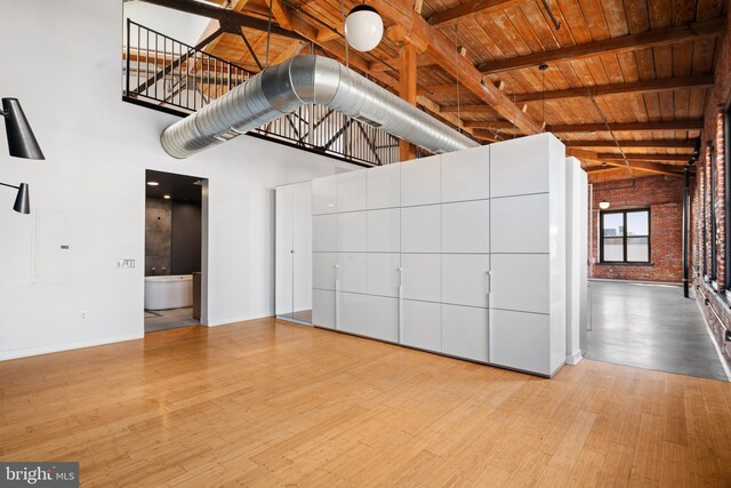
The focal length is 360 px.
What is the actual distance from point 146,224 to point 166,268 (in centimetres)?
116

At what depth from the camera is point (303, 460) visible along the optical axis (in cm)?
234

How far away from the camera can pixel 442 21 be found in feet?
16.6

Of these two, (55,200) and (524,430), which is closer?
(524,430)

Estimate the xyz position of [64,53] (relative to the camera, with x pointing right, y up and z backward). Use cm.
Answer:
(-396, 251, -477)

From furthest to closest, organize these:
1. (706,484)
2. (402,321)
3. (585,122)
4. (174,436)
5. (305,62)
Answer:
1. (585,122)
2. (402,321)
3. (305,62)
4. (174,436)
5. (706,484)

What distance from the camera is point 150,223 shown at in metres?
8.75

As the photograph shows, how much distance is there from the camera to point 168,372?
4.00 metres

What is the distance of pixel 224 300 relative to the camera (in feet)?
21.3

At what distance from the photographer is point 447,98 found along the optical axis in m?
8.34

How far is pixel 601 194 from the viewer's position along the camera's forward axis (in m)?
13.7

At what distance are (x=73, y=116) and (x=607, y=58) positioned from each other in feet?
25.2

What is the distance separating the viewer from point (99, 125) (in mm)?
5070

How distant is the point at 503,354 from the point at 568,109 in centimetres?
605

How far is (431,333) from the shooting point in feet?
15.3

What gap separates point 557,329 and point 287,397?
2.91m

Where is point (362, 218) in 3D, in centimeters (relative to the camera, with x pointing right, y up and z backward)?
(-4, 39, -555)

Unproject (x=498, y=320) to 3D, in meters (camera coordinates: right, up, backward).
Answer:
(1.49, -0.86, -4.06)

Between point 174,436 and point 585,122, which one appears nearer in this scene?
point 174,436

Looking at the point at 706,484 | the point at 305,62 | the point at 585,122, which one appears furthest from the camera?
the point at 585,122

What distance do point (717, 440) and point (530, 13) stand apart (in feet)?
16.3

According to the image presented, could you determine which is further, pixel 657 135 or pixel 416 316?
pixel 657 135

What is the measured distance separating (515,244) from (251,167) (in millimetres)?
5024
